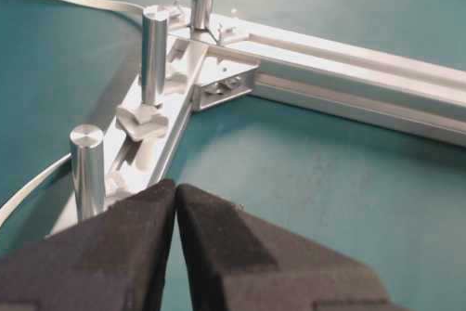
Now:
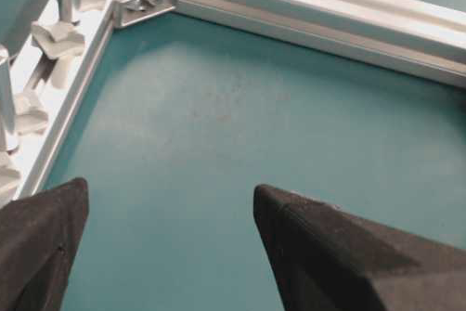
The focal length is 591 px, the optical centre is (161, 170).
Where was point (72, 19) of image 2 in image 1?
[155, 102]
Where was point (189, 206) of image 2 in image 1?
hidden
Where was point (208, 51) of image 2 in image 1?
[286, 133]
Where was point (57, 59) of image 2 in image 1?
[141, 141]
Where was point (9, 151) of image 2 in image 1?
hidden
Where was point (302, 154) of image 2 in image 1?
[391, 237]
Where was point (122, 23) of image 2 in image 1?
[200, 106]
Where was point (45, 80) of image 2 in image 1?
[128, 162]
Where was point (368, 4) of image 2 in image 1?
[450, 84]
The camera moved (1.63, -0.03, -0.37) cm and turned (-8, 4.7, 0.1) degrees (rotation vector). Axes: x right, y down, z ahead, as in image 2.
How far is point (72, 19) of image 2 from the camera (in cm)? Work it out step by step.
Same point in image 1: (155, 102)
Lens distortion: small
Corrected for the turn = (155, 102) rotated by (8, -4.7, -0.1) degrees = (105, 16)
Shift in x = 105 - 72 = 33 px
Pixels from centre = 105 - 161 = -56 px
Depth = (focal length * move right - pixels from centre * move ahead) / shift = (591 * 1.63 - (-56) * (-0.37)) / 33 = (963.33 - 20.72) / 33 = 942.61 / 33 = 28.6 cm
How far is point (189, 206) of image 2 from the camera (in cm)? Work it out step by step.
Same point in image 1: hidden, so can't triangulate
Depth by eye ~ 27.4 cm
